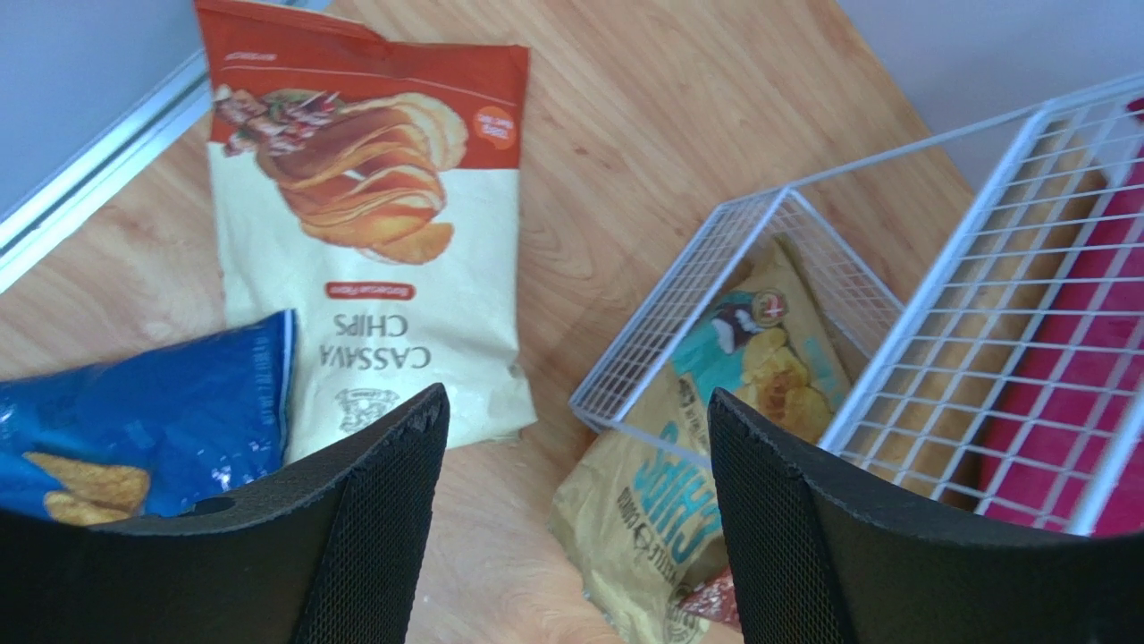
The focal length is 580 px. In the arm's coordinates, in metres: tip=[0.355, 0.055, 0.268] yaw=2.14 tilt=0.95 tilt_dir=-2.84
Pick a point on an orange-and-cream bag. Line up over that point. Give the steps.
Orange-and-cream bag: at (369, 255)
Where the gripper would land: (466, 368)
Error right in the image ≈ -0.051 m
Error up in the image ≈ 0.059 m
Image right, in the arm's axes = (cos(yaw), sin(yaw)) = (cos(2.14), sin(2.14)) = (-0.539, 0.842)
Image up, in the arm's axes = (-sin(yaw), cos(yaw)) = (-0.842, -0.539)
Move = error right × image right + error up × image up = -0.051 × (-0.539, 0.842) + 0.059 × (-0.842, -0.539) = (-0.022, -0.075) m
Target = tip + move = (0.355, 0.055) + (-0.022, -0.075) = (0.333, -0.020) m
Length of the move = √((-0.022)² + (-0.075)²) = 0.078 m
Lined up already (within 0.02 m)? 0.078 ≥ 0.02, so no
